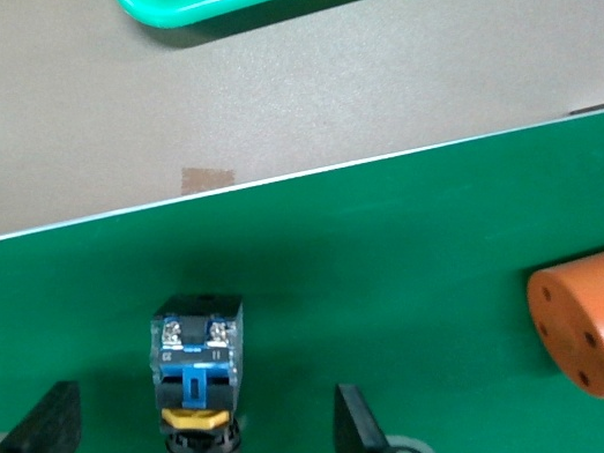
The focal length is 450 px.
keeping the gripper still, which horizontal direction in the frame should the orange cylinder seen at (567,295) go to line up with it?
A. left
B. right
A
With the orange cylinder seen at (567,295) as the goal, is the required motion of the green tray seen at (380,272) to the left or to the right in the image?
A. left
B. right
B
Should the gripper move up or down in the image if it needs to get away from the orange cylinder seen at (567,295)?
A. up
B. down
B
